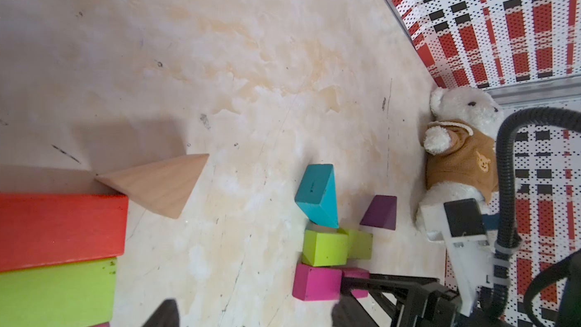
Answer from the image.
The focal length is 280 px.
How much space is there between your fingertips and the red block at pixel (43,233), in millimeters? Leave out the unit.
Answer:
99
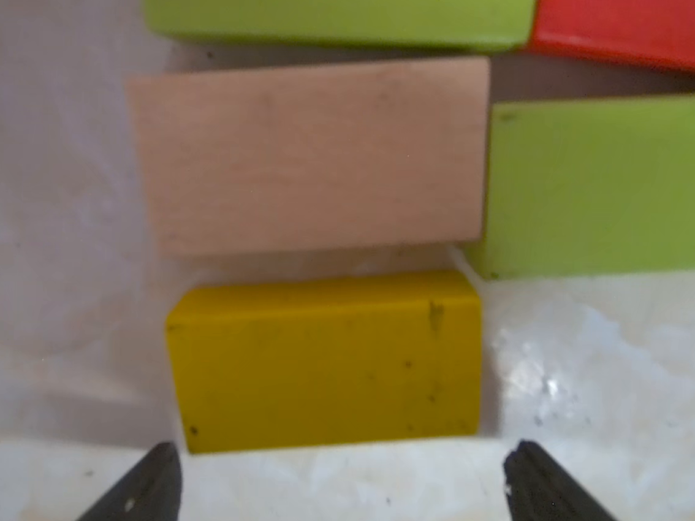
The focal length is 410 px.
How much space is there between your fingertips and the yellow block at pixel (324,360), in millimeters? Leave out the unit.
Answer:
31
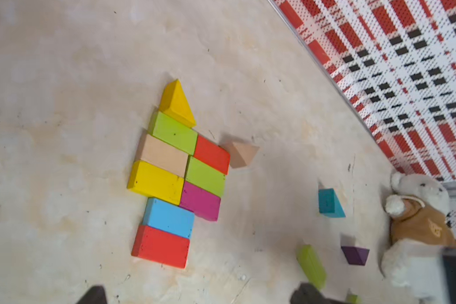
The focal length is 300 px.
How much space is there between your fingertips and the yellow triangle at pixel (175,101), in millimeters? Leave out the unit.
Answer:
267
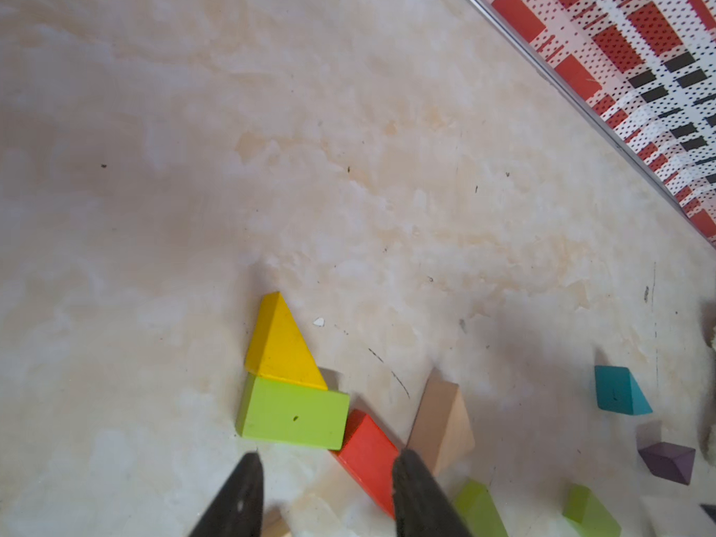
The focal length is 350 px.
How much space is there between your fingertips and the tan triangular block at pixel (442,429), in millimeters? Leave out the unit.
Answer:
159
